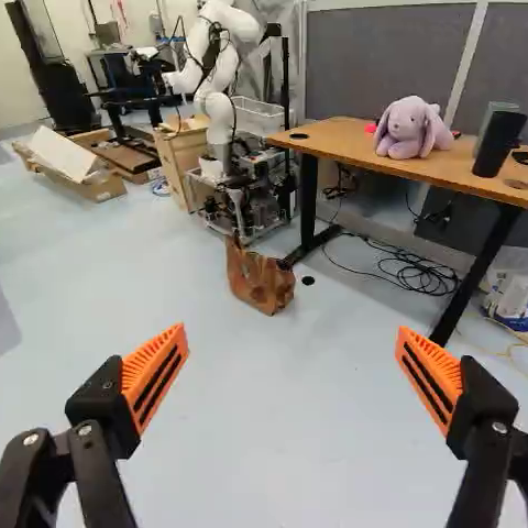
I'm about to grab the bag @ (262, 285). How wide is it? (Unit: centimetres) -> 37.3 cm
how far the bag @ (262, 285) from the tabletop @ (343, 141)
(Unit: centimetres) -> 71.4 cm
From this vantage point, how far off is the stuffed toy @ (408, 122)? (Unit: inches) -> 32.4 in
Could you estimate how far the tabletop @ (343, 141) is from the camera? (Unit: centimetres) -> 108.8 cm
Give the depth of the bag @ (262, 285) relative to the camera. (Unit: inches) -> 48.4 in
